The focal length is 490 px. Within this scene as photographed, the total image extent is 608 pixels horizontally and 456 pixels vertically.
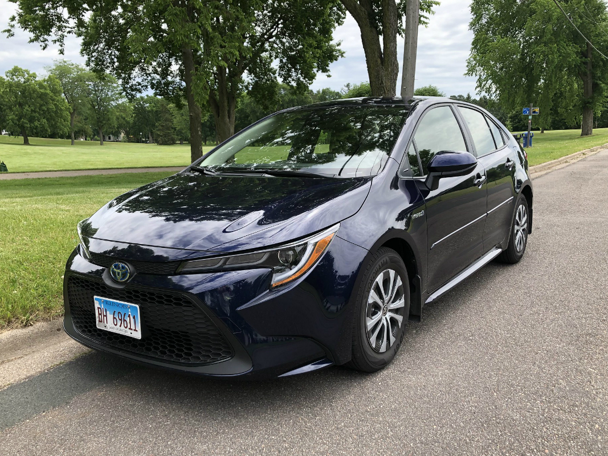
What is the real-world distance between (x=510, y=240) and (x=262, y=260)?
3.43 metres

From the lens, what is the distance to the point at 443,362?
297 cm

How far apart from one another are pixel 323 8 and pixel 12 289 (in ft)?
67.5

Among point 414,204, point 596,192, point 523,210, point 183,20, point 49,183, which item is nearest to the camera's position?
point 414,204

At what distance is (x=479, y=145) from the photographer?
4255 millimetres

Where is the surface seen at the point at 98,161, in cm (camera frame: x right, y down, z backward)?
(-1799, -580, -4228)

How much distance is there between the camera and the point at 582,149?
23.6 m

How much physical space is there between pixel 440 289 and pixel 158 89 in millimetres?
24095

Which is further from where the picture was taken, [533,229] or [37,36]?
[37,36]

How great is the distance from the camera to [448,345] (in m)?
3.21

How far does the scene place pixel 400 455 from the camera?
2107 mm

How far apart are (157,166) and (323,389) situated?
105 ft

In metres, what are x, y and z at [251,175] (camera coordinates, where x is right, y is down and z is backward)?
(-0.35, -0.35, -3.28)

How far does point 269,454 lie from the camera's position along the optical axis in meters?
2.13

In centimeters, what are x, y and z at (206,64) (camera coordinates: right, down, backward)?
(-308, -517, -1533)

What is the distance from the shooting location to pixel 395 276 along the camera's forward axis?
2.87 meters

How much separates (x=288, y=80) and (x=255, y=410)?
25167 mm

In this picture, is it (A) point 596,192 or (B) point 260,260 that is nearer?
(B) point 260,260

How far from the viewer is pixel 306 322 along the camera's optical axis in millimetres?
2319

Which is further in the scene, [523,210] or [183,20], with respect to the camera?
[183,20]

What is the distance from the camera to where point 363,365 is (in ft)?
8.80

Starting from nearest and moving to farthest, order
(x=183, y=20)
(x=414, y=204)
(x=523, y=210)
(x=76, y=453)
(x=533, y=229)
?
1. (x=76, y=453)
2. (x=414, y=204)
3. (x=523, y=210)
4. (x=533, y=229)
5. (x=183, y=20)

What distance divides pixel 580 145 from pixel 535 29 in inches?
633
